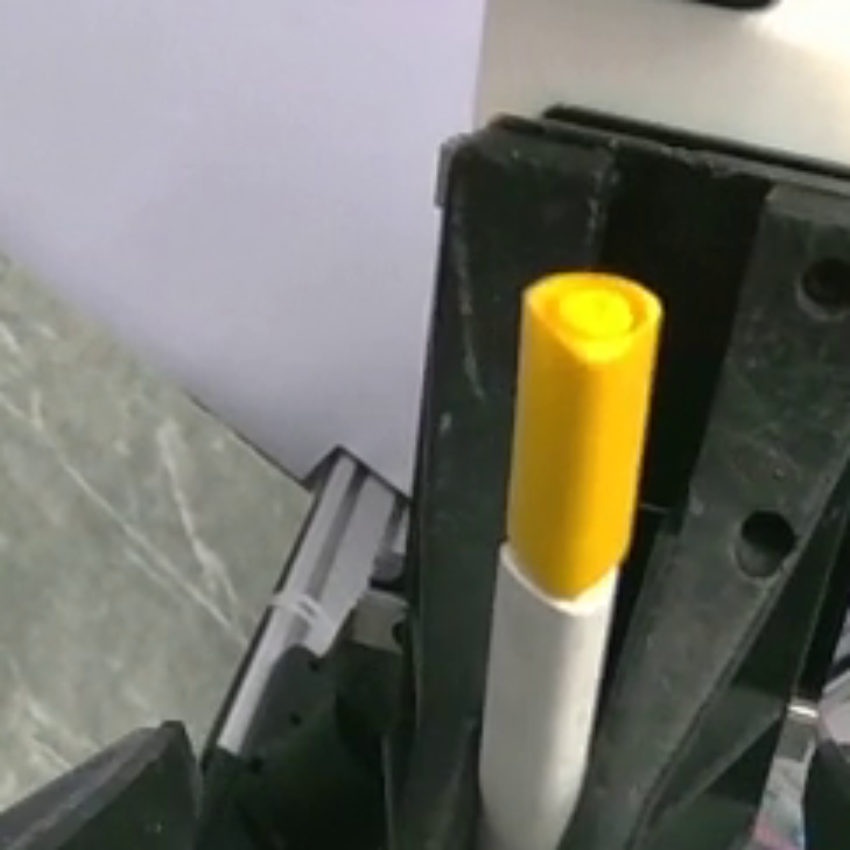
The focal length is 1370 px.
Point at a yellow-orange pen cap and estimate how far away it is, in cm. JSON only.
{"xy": [585, 323], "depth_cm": 12.1}
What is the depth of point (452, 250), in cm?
17.5
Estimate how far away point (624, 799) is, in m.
0.167
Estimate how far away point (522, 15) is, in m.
0.188
